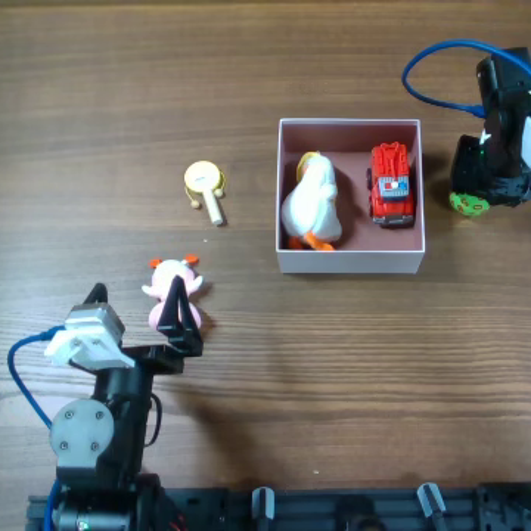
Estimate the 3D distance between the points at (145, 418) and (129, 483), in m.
0.068
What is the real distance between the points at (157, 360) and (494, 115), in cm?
42.6
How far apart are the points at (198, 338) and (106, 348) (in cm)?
9.5
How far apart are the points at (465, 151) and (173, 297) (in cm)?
40.2
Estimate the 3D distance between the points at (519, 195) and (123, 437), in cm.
53.9
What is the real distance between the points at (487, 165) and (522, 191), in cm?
7.3
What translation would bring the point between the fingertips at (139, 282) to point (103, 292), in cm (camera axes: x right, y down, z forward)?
-4.5, 1.2, 1.5
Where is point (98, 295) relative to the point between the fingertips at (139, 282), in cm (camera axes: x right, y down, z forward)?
-4.8, 1.5, 0.4
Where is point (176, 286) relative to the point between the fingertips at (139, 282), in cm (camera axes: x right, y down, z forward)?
4.8, 0.4, -3.0
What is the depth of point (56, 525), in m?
0.634
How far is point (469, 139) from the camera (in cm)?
84.9
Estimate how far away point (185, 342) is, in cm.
69.7
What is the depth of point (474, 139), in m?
0.850
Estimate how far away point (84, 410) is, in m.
0.597
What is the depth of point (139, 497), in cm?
64.3
